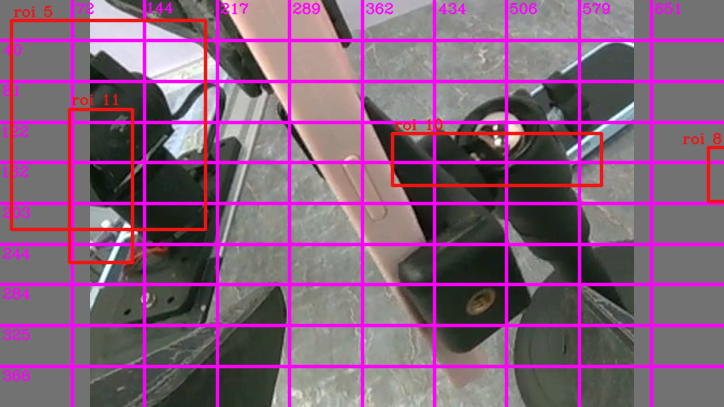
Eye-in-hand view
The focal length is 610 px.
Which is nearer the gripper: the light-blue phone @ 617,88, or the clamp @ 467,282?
the clamp
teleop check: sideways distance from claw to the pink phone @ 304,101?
1.9 cm to the left
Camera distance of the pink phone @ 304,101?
approximately 9.9 cm
